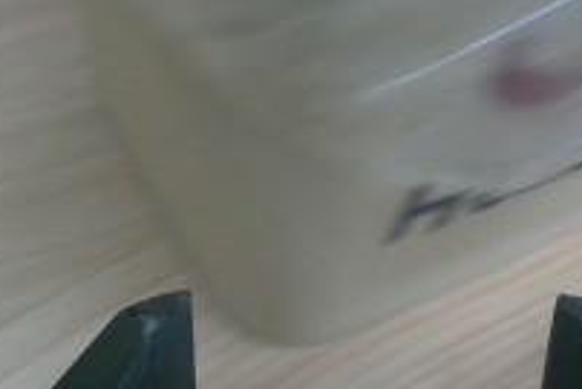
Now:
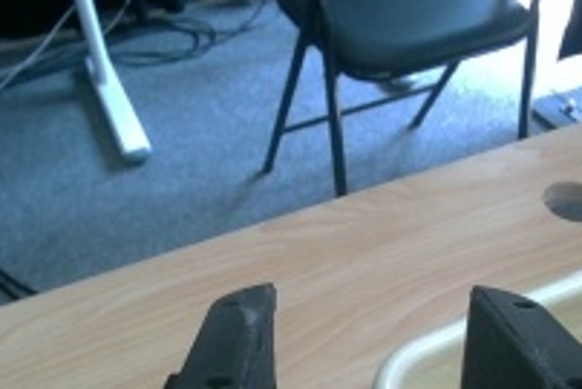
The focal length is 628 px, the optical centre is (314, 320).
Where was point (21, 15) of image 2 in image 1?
out of view
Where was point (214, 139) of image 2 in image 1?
out of view
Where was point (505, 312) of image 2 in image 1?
on the gripper
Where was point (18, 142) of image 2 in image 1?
out of view
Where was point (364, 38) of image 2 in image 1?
out of view
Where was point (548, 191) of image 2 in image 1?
out of view
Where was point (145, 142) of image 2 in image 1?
out of view
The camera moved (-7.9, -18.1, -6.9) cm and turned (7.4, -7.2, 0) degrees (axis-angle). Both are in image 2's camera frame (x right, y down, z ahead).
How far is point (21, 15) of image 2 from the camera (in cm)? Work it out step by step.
Match in image 1: out of view, so can't triangulate
Depth ≈ 179.3 cm
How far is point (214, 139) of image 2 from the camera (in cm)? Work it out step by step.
Match in image 1: out of view, so can't triangulate
Depth ≈ 157.9 cm
